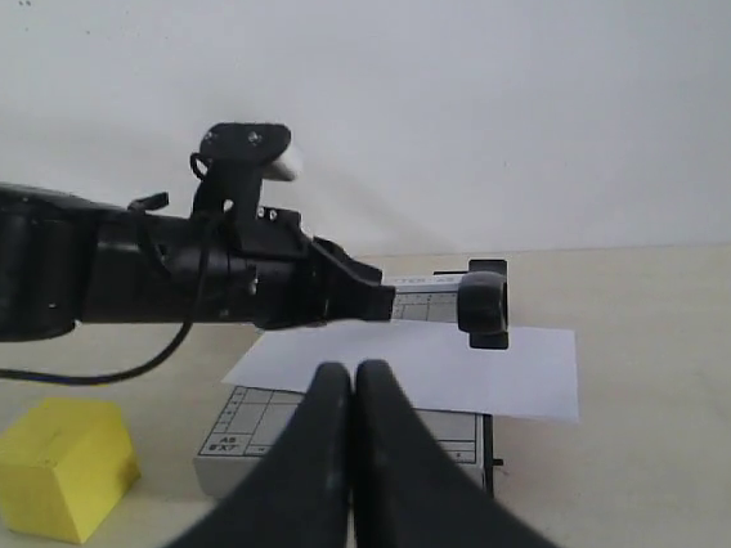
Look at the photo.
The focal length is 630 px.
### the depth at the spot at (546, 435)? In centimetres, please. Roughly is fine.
Approx. 43 cm

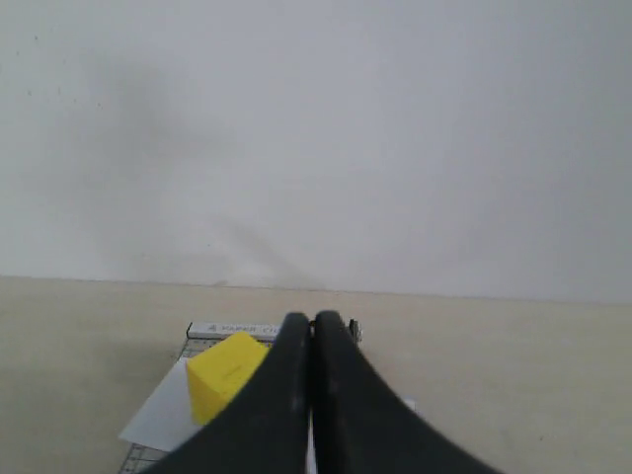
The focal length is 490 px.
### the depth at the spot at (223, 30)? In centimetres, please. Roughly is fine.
Approx. 54 cm

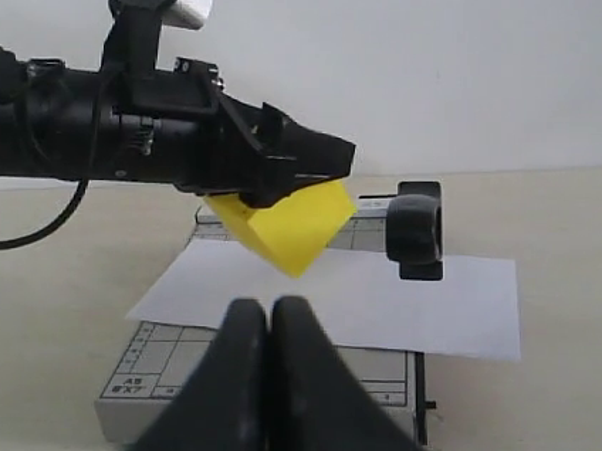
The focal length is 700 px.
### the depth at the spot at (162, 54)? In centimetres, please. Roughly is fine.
Approx. 68 cm

